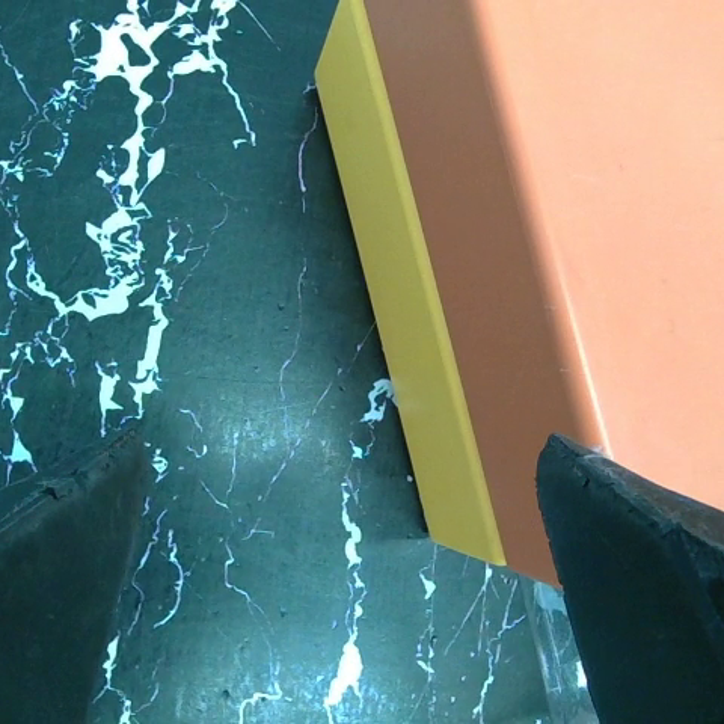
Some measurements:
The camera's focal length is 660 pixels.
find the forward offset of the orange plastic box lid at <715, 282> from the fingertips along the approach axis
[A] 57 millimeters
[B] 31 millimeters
A
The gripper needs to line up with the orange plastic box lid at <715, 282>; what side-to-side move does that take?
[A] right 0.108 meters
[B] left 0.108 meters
A
